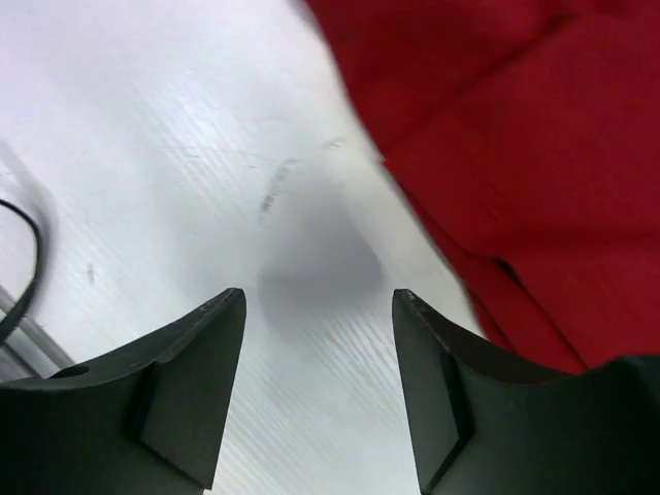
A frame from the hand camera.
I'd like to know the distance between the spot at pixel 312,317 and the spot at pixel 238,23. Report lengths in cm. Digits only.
12
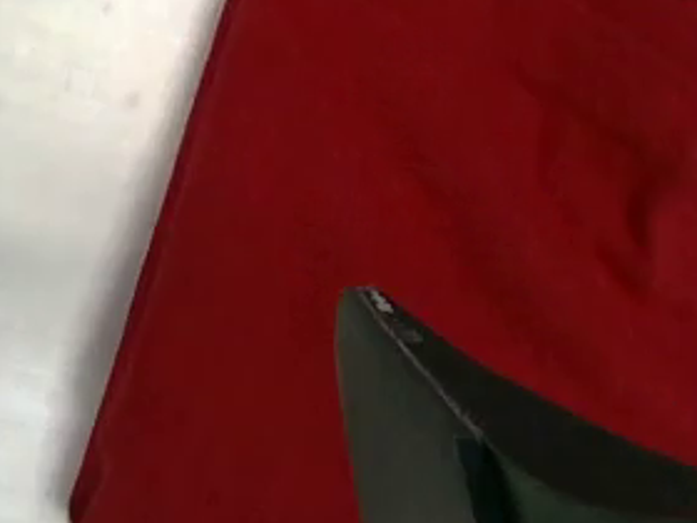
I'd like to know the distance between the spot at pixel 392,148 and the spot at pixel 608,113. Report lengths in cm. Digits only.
6
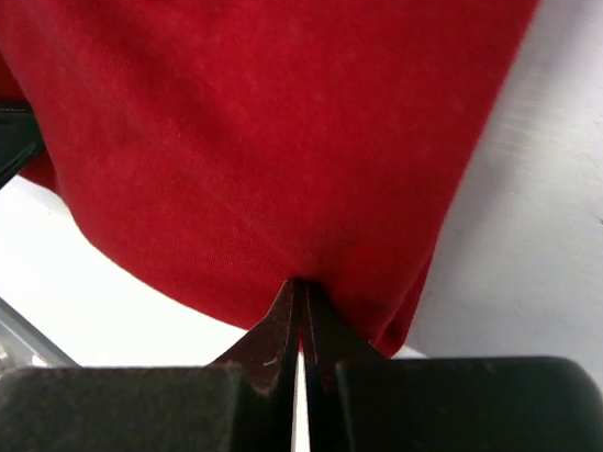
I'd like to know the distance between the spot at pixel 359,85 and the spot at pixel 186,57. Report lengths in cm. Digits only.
6
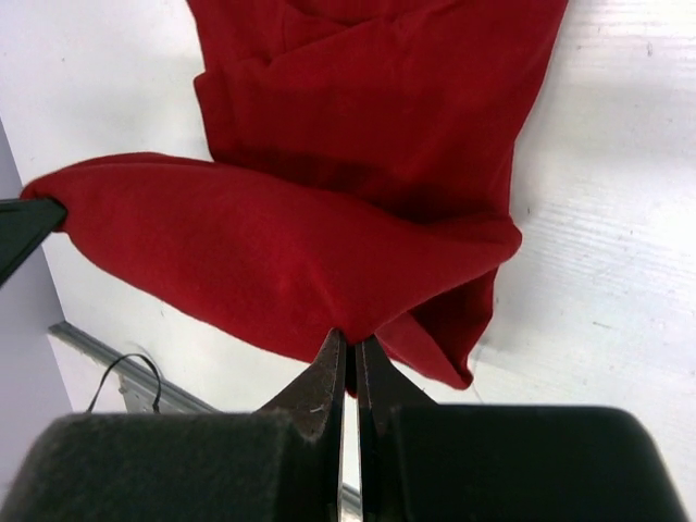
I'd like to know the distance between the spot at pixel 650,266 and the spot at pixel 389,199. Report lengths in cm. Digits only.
15
